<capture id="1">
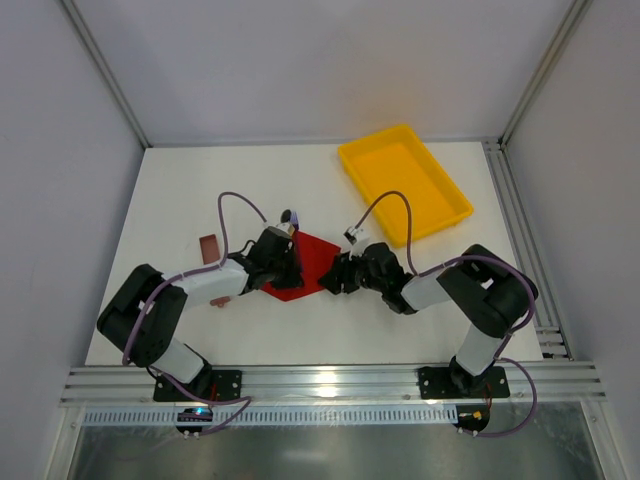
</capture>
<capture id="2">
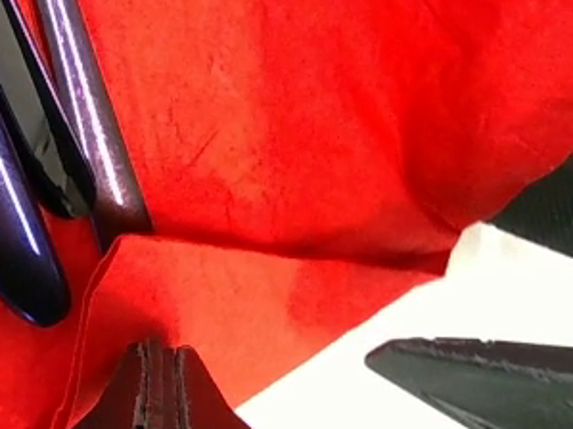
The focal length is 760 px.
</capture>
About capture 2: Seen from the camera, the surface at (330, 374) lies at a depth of 189 mm.
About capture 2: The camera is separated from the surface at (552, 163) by 160 mm.
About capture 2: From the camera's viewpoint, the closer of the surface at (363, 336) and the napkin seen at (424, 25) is the napkin seen at (424, 25).
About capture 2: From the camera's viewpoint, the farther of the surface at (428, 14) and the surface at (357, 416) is the surface at (357, 416).
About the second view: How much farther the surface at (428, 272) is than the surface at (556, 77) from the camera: 35 mm.
